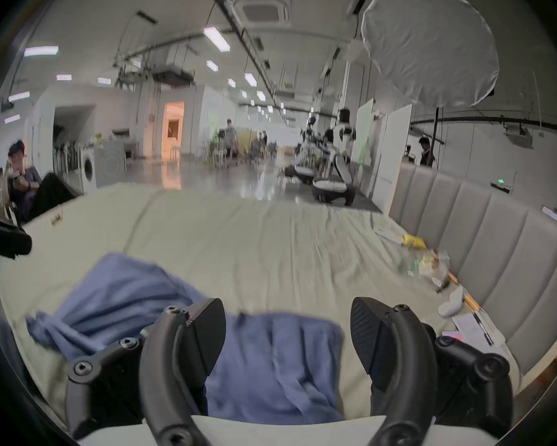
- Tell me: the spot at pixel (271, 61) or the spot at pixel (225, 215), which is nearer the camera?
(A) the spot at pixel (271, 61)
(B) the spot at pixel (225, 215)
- (B)
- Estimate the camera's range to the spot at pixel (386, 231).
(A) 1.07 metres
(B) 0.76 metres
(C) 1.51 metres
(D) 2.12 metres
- (B)
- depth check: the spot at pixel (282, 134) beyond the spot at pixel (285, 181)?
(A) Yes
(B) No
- (A)
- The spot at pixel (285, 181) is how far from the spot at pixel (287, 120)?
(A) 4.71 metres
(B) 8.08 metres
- (A)
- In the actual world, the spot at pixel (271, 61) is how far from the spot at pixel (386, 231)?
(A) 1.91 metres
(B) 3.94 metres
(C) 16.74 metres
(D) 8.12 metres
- (D)
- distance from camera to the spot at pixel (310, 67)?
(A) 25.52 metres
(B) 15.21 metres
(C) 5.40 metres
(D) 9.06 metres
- (C)
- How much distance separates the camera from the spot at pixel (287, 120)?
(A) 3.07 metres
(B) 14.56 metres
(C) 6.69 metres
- (C)
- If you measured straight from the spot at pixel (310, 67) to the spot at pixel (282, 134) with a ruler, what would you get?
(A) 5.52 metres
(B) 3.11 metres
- (B)
